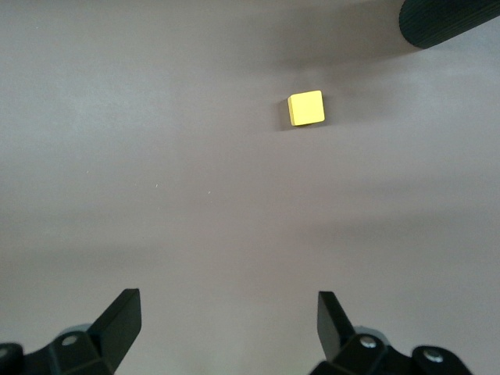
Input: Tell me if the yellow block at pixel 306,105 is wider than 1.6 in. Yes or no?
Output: Yes
